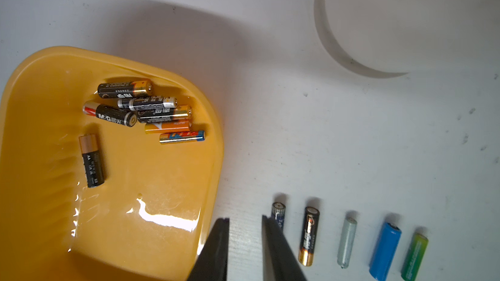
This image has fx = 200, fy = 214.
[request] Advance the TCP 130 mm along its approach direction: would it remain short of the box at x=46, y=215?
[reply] No
